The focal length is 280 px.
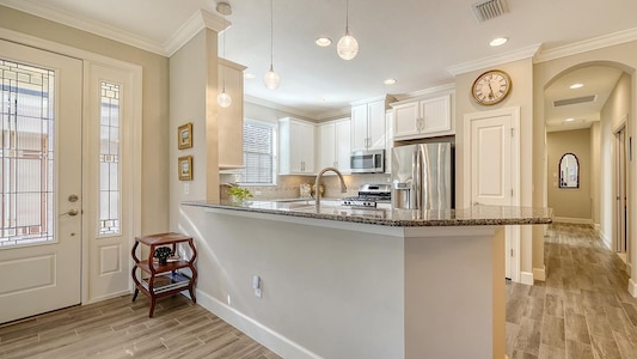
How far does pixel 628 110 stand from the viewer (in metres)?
3.09

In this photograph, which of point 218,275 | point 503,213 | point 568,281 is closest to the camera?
point 503,213

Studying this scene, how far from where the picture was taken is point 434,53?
3.14 m

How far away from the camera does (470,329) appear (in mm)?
1264

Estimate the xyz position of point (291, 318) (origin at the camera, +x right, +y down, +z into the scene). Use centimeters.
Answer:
(-17, 91, 186)

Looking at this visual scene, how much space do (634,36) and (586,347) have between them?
9.67ft

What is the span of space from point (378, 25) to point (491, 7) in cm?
97

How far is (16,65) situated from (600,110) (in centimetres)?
861

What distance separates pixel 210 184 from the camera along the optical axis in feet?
8.83

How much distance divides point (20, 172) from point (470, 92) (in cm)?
461

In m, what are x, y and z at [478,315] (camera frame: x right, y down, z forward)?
(0.75, 0.63, 1.25)

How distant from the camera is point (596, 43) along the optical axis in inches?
106

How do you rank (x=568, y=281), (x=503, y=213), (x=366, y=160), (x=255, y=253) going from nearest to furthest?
(x=503, y=213)
(x=255, y=253)
(x=568, y=281)
(x=366, y=160)

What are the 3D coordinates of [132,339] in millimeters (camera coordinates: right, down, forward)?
(-1364, 1182, 2225)

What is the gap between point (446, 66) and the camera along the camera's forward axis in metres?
3.47

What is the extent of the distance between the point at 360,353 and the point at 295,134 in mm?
4306

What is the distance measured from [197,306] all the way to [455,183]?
3.22 meters

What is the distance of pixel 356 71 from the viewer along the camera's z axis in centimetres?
375

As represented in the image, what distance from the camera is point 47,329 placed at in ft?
7.96

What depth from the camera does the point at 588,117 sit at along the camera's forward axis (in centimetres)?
571

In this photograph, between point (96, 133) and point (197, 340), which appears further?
point (96, 133)

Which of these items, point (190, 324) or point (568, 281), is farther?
point (568, 281)
